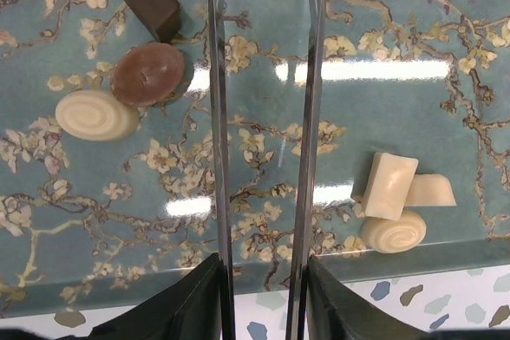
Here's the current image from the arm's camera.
Is 20 centimetres more than the distance from the fingertips to the chocolate at (147, 75)?
=> yes
how far is the blossom-patterned tray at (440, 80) in front of gripper along the direction its pointing
Reply in plain English.
=> The forward distance from the fingertips along the approach axis to the blossom-patterned tray is 9.3 centimetres.
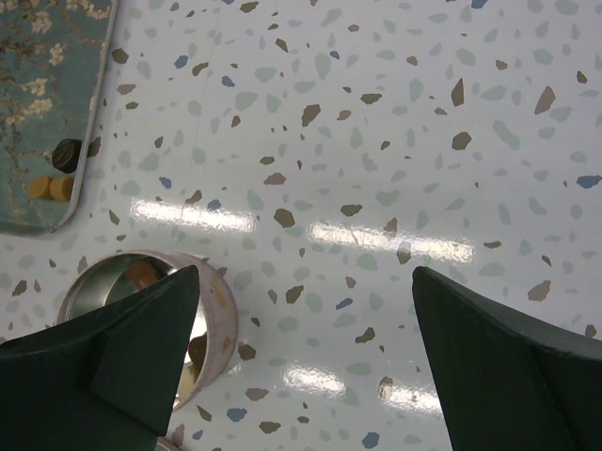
Is 58 centimetres more than the distance from the fingertips to the blossom-patterned tray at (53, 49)?
=> yes
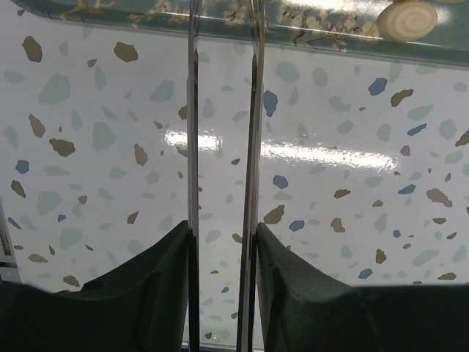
Is 10 centimetres more than the distance from the fingertips to the teal floral tray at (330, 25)?
=> no
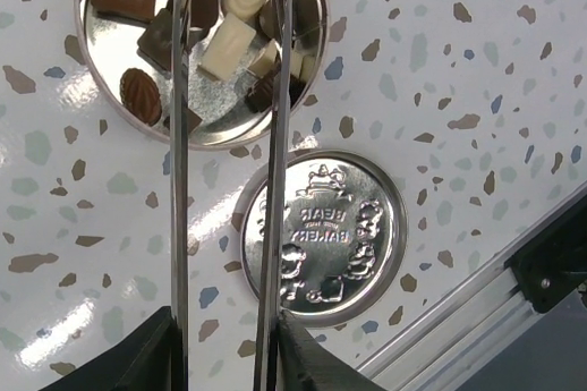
Is 50 centimetres more than the distance from the fingertips to the embossed lid?
=> yes
